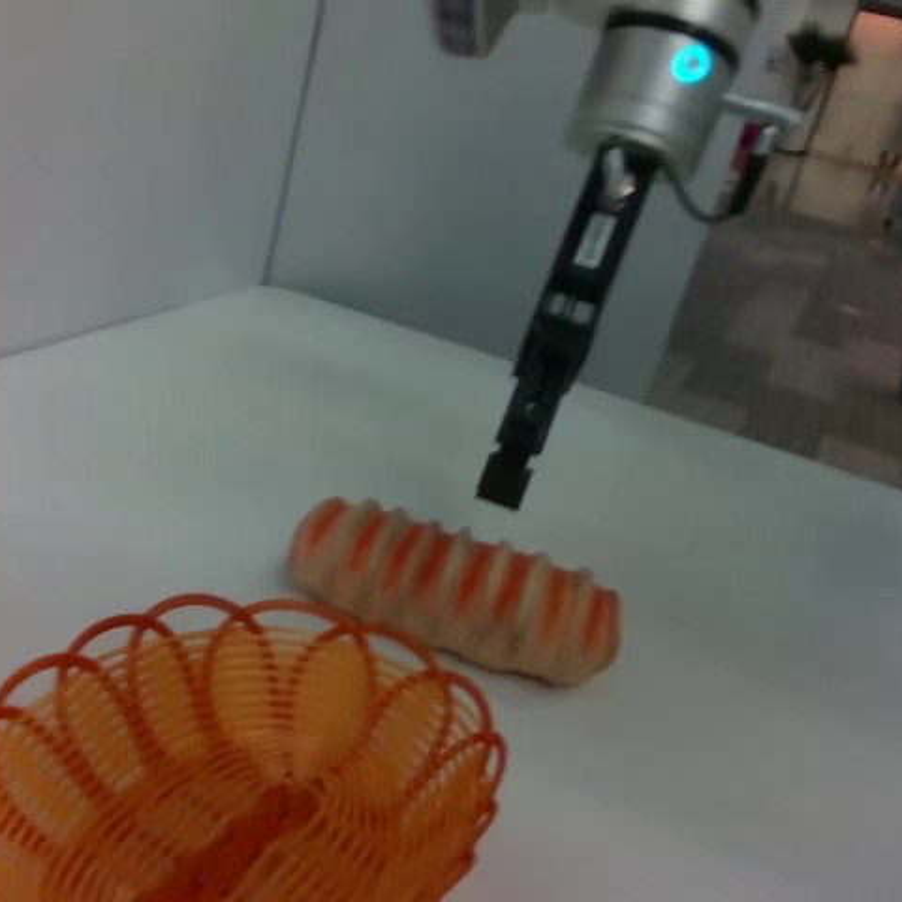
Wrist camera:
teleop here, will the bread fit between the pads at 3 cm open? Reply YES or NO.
NO
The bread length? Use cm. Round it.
13
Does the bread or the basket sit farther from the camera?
bread
